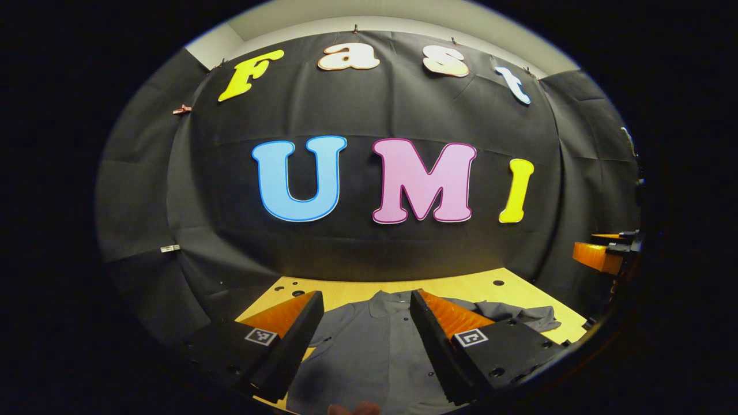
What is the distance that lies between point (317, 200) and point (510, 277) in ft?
2.992

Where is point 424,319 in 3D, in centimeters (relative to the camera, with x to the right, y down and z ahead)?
(3.9, 8.4, 10.2)

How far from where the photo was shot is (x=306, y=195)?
0.574m

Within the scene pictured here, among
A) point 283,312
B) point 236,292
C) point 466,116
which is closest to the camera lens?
point 283,312

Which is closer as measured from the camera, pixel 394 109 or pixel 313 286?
pixel 394 109

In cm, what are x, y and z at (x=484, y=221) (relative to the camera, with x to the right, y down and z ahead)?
(43.5, 4.2, 59.0)

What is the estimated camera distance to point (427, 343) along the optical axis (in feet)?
0.275

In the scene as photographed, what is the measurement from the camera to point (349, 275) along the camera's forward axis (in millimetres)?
703

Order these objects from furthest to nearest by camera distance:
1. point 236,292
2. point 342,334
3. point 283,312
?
point 236,292 → point 342,334 → point 283,312

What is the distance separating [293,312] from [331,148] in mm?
533

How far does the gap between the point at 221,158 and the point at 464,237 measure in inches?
39.40

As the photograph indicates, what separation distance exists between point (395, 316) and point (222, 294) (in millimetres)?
752

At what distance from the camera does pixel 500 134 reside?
50.0 centimetres

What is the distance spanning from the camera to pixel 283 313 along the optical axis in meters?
0.098

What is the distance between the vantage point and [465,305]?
0.487 metres

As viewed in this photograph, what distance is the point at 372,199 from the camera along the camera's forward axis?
579 mm

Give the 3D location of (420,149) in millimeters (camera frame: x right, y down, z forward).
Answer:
(167, -220, 535)

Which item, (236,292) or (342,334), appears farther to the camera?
(236,292)

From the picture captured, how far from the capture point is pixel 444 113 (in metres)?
0.498

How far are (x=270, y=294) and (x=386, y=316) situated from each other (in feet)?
1.512

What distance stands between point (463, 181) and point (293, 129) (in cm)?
59.7

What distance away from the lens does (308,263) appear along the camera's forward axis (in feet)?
2.237

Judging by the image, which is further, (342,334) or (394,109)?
(394,109)
